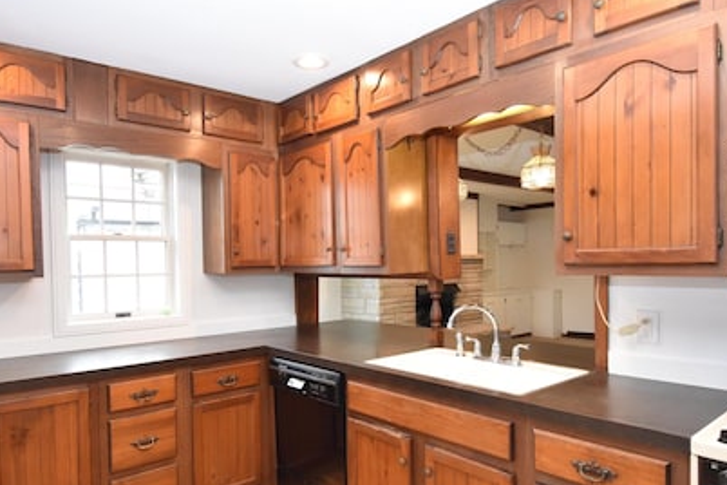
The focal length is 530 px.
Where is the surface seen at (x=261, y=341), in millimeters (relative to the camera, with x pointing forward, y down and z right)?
(3062, 583, -597)

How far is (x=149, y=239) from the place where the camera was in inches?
128

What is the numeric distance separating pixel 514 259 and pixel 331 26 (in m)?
6.81

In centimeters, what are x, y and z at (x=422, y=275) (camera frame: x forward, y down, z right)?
(286, 19, 32)

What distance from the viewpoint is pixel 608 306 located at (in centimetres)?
210

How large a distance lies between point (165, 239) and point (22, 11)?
4.70 ft

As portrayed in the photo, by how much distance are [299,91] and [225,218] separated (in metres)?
0.88

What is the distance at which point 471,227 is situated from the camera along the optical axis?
704cm

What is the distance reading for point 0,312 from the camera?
265 centimetres

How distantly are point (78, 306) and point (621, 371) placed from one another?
277 centimetres

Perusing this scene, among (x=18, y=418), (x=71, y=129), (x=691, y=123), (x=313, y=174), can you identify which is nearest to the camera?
(x=691, y=123)

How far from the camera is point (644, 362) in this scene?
1981mm

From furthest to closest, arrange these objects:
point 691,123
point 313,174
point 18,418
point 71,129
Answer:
point 313,174, point 71,129, point 18,418, point 691,123

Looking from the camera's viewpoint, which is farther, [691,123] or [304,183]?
[304,183]

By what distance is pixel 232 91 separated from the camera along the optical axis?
10.7 feet

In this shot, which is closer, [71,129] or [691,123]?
[691,123]

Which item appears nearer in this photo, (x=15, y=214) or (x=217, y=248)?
(x=15, y=214)

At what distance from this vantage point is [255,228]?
3.32 meters

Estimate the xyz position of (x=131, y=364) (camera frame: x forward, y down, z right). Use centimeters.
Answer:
(245, 58, -109)

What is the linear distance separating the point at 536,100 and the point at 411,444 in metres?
1.42

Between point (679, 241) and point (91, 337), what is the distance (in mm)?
2847

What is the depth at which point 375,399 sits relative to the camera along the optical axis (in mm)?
2225

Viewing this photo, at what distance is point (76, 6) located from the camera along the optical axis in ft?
7.19
